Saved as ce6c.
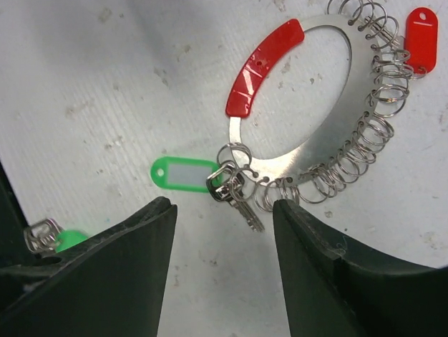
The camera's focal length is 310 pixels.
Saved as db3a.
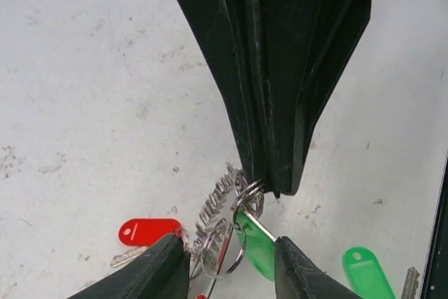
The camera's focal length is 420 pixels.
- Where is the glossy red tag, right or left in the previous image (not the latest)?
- Right
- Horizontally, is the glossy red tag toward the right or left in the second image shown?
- Left
